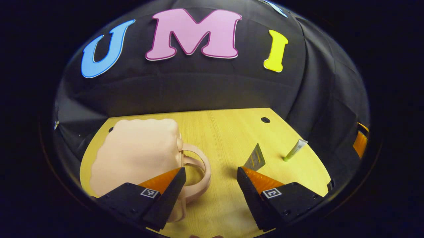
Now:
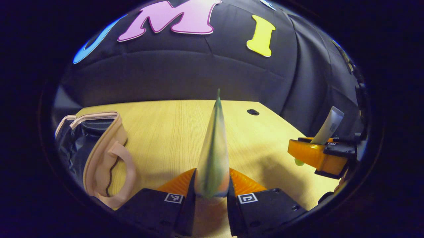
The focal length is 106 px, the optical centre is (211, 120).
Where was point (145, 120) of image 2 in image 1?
[189, 130]
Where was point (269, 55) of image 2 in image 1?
[280, 70]
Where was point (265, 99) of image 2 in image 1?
[275, 105]
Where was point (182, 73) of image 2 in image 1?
[212, 91]
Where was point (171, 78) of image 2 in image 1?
[204, 95]
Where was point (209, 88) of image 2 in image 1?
[233, 101]
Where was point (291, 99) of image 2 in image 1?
[296, 104]
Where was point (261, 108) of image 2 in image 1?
[271, 116]
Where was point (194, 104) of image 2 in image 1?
[222, 113]
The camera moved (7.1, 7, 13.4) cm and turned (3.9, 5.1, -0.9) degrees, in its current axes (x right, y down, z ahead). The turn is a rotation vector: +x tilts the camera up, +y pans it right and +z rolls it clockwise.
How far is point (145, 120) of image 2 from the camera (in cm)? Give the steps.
Same point in image 1: (189, 130)
Lens distortion: too large to triangulate
Depth by eye: about 27.6 cm
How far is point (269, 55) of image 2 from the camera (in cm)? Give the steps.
Same point in image 1: (280, 70)
Lens distortion: too large to triangulate
Depth by eye: about 34.0 cm
